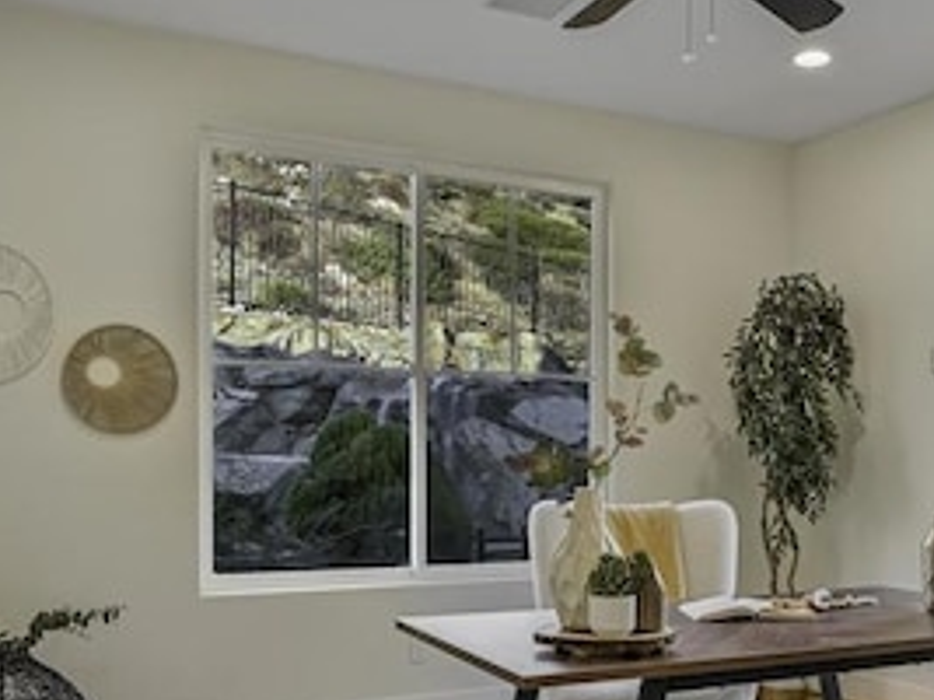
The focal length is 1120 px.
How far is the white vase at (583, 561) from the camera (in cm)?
241.4
